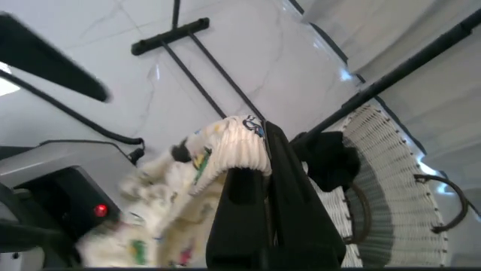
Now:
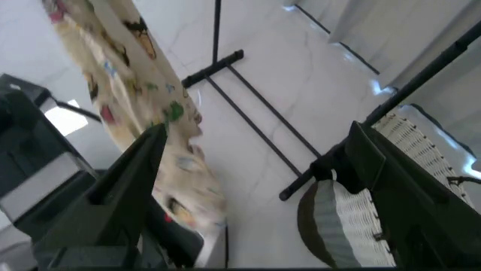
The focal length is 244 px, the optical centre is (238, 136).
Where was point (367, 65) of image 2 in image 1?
[337, 52]
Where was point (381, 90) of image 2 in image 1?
[346, 78]
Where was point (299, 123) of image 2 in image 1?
[265, 106]
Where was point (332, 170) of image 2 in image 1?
[303, 163]
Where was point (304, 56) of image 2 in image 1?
[274, 34]
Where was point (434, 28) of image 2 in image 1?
[408, 20]
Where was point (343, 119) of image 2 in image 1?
[309, 107]
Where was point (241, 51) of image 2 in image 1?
[207, 20]
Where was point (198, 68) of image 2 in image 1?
[155, 32]
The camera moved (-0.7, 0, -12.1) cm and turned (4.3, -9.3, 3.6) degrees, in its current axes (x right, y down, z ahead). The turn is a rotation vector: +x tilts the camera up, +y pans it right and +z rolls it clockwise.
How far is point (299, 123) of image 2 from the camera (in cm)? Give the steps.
Match in image 1: (265, 106)
Lens distortion: small
Corrected for the turn = (265, 106) rotated by (-4.3, 9.3, -3.6) degrees = (304, 121)
Disparity in x = 304 − 299 = 5 px, too small to triangulate
Depth by eye ≈ 122.6 cm
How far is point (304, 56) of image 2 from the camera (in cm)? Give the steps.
Match in image 1: (274, 34)
Lens distortion: small
Corrected for the turn = (274, 34) rotated by (-4.3, 9.3, -3.6) degrees = (308, 48)
Disparity in y = 48 − 56 = -8 px, too small to triangulate
Depth by eye ≈ 143.7 cm
